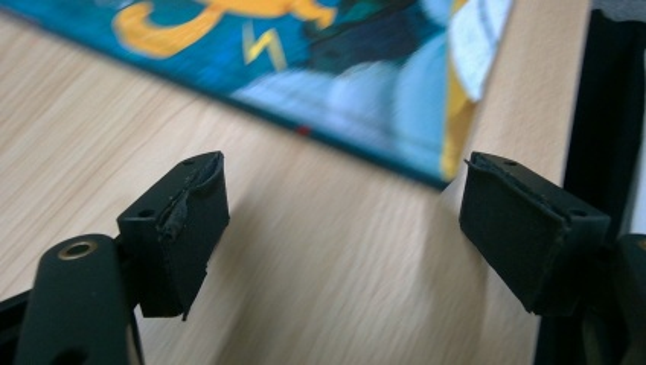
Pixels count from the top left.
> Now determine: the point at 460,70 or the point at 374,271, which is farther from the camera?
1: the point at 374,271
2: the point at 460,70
2
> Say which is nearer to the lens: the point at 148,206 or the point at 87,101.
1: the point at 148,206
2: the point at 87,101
1
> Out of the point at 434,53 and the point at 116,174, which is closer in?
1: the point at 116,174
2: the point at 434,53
1
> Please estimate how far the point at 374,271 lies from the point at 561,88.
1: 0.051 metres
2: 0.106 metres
2
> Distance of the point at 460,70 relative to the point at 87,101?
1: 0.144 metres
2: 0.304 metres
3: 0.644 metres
1
